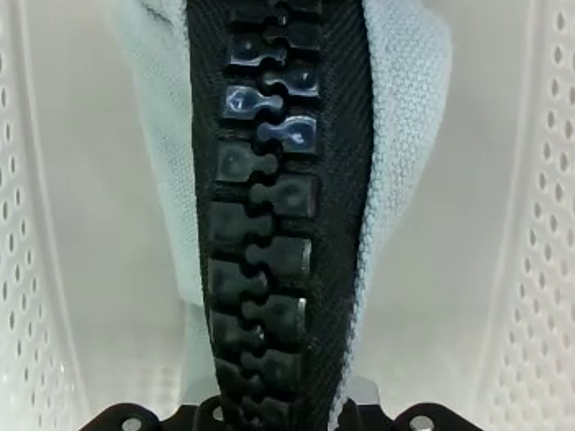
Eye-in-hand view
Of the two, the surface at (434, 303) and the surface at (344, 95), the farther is the surface at (434, 303).
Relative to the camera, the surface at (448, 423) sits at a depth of 0.101 metres.
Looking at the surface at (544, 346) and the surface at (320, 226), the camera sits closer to the surface at (320, 226).
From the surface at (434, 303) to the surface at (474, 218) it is 0.040 metres.
